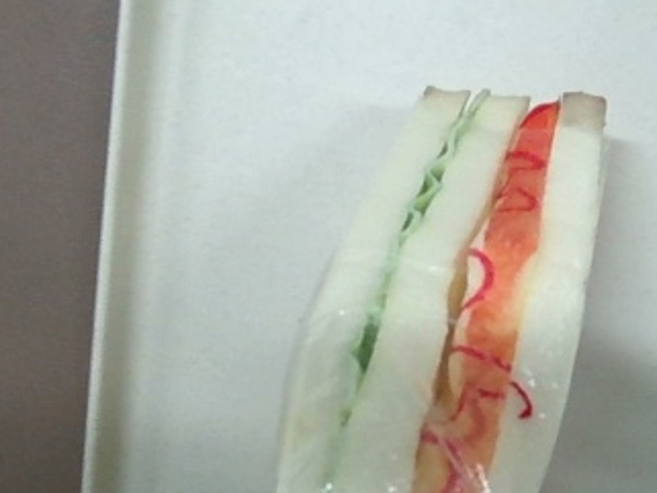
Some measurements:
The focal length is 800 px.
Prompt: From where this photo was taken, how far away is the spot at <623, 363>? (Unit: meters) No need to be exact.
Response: The camera is 0.22 m from the spot at <623, 363>.

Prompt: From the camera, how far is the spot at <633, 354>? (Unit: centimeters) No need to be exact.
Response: About 22 cm.

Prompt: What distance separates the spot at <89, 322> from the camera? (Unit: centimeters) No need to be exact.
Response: I'd say 26 cm.

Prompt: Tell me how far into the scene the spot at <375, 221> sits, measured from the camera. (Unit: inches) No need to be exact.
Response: Somewhere near 7 in.

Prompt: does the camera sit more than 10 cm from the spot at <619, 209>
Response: yep

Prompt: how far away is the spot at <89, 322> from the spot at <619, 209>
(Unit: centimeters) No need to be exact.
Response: Somewhere around 16 cm.

